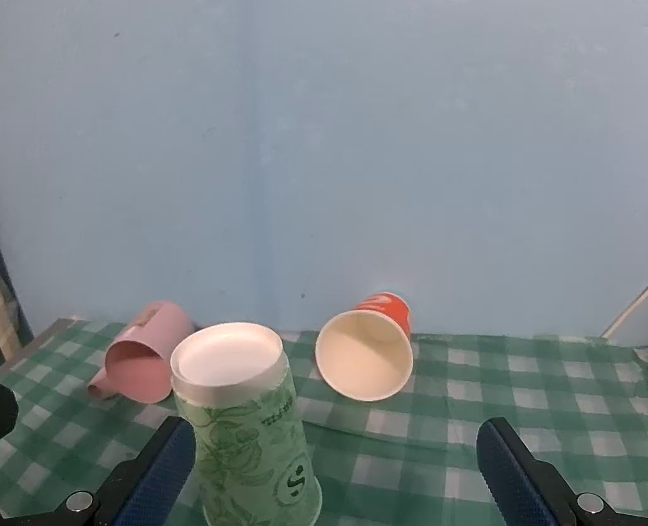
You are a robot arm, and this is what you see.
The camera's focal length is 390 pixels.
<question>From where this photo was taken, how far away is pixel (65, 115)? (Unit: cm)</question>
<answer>Approx. 41.2 centimetres.</answer>
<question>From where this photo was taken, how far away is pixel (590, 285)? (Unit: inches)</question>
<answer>Approx. 14.8 inches.</answer>
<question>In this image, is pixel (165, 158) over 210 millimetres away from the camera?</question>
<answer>Yes.</answer>
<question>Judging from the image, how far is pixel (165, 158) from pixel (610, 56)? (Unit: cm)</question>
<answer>Approx. 50.4 centimetres.</answer>
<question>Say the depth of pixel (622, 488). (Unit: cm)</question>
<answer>Approx. 19.9 centimetres.</answer>
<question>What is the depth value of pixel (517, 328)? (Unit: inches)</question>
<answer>Approx. 16.2 inches.</answer>
